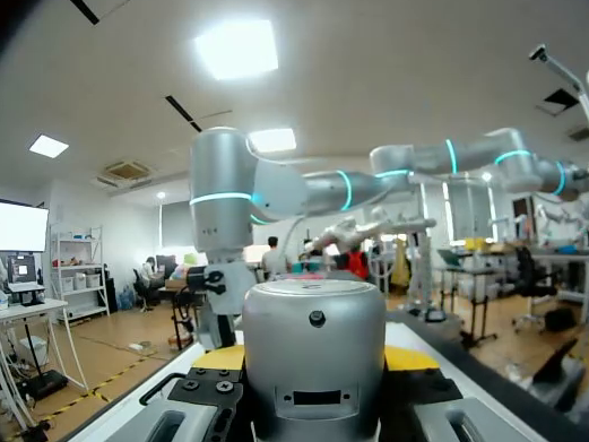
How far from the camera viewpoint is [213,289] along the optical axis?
312 mm

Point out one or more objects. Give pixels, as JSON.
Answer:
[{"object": "silver cylindrical probe", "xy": [315, 337]}]

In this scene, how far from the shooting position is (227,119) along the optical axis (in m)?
2.697

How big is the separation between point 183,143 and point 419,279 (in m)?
3.457

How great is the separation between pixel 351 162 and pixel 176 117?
117.33 inches

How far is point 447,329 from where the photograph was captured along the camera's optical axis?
158.4 cm

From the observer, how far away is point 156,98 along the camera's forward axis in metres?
1.975

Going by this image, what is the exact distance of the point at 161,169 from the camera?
12.387 ft

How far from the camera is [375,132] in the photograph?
3.175 metres

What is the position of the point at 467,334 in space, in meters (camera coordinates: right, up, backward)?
(1.678, -1.082, -1.699)

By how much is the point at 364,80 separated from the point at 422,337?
2.382 metres

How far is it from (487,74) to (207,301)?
2893mm

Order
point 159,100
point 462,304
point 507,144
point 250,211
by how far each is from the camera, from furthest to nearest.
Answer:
point 462,304 > point 159,100 > point 507,144 > point 250,211

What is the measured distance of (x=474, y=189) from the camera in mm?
3888

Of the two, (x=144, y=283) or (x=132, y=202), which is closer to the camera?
(x=144, y=283)

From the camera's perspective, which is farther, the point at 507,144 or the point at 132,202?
the point at 132,202

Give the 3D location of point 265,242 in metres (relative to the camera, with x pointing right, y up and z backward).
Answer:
(-0.588, -0.422, -4.748)

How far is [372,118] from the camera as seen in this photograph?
2.795 metres
